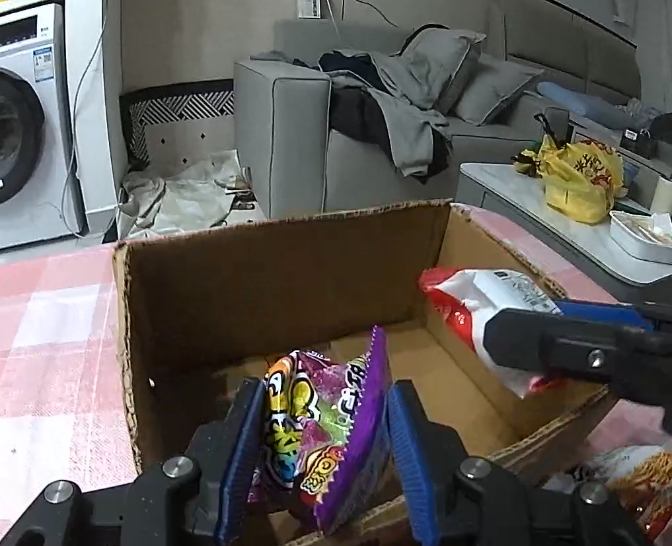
Report the depth value at point (471, 110). 73.8 in.
So how far away from us is point (372, 317) in this picture? 11.0 in.
What's the range from the camera to point (337, 292)? 10.0 in.
Find the depth of point (267, 300). 9.3 in.
Is point (135, 501) nearer the camera than point (145, 199), or is it the reverse? Point (135, 501).
Measure point (135, 501) to point (372, 317), straight line. 8.9 in.
I want to know how far point (112, 216) is from the camera. 54.3 in.
